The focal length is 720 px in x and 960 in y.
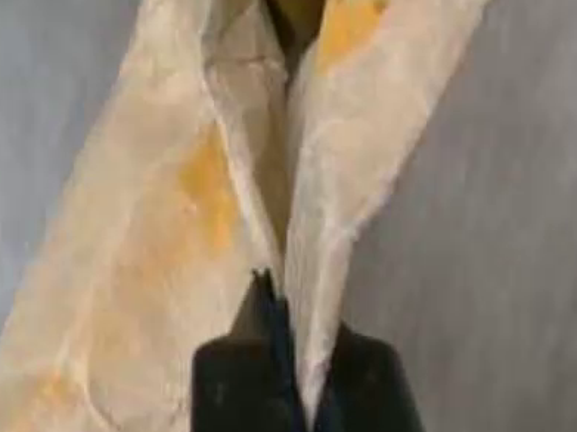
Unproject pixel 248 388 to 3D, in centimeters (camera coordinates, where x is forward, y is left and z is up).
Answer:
(10.9, 0.6, -2.0)

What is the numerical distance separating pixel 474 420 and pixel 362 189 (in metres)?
0.137

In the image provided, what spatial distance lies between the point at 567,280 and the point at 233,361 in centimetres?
16.4

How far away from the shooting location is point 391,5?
0.129 metres

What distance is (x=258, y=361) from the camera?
0.375 ft

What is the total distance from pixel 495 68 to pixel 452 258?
0.207ft

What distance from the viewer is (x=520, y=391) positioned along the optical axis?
0.768 feet

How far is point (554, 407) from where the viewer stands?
0.229 meters

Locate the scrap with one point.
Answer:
[201,220]

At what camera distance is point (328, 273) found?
114 millimetres

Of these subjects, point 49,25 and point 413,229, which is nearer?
point 413,229

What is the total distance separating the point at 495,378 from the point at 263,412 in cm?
15.2

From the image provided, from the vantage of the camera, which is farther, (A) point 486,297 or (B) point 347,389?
(A) point 486,297

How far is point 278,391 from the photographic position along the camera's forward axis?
4.29 inches

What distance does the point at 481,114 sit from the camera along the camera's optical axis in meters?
0.282

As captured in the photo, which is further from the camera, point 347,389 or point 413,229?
point 413,229

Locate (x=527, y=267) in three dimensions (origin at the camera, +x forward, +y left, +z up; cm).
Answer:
(25.1, -7.9, -1.4)

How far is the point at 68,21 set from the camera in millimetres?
387
